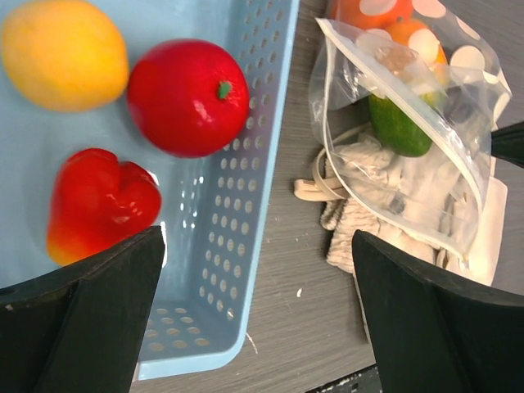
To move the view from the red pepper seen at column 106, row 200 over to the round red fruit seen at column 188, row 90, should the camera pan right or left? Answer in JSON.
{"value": "right"}
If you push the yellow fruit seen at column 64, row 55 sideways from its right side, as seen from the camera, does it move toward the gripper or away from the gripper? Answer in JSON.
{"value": "away from the gripper"}
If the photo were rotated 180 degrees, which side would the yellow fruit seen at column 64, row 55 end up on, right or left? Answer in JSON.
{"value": "right"}
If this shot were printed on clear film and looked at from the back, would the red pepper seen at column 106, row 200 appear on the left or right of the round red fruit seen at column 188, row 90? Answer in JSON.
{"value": "right"}
